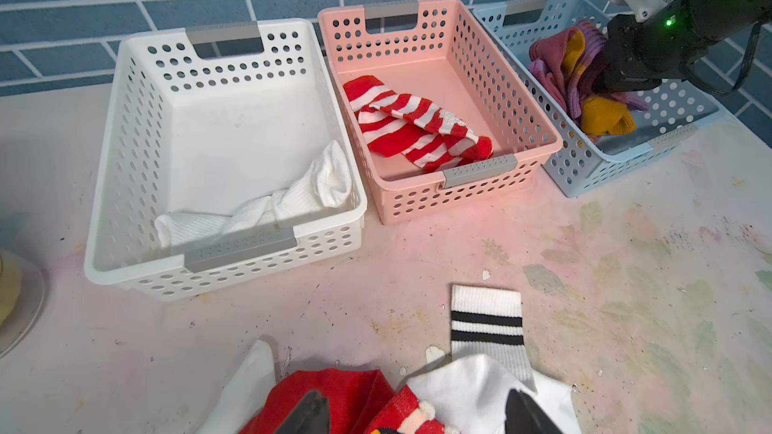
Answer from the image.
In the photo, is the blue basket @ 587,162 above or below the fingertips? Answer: In the photo, the blue basket @ 587,162 is above the fingertips.
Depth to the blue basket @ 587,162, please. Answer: The depth is 35.2 cm.
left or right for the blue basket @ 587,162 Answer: Should be right.
